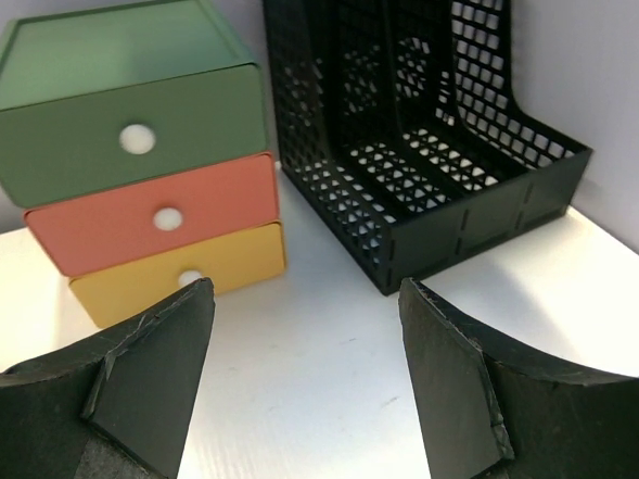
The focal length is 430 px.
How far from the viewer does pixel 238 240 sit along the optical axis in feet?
1.267

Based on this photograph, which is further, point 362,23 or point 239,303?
point 362,23

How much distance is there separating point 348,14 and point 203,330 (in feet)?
1.476

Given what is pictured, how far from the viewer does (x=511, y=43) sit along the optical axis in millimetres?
473

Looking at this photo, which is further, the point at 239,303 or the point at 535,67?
the point at 535,67

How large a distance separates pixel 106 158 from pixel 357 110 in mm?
365

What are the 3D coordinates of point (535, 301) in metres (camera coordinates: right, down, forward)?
(0.205, 0.059, 0.404)

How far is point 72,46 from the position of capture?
0.333 metres

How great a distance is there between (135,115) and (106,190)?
6.3 cm

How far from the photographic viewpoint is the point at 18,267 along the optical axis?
1.537ft

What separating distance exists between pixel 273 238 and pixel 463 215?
17.7 cm

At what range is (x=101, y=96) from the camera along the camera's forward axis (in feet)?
0.880

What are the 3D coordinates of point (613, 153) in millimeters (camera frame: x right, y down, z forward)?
(306, -89, 439)

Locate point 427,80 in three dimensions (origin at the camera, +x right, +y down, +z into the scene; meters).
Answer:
(0.150, -0.219, 0.587)

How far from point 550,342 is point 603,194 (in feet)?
0.655

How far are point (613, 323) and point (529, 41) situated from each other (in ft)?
1.055

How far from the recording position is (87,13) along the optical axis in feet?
1.295

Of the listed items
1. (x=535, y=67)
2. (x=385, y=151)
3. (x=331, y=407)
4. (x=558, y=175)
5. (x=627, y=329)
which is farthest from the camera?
(x=385, y=151)

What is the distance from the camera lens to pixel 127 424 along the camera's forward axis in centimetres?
8.4

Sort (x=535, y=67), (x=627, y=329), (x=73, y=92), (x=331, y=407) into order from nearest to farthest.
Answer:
(x=73, y=92)
(x=331, y=407)
(x=627, y=329)
(x=535, y=67)

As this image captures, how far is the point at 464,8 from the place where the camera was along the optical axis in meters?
0.511

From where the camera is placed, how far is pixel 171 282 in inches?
15.31

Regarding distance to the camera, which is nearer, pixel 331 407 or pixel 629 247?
pixel 331 407
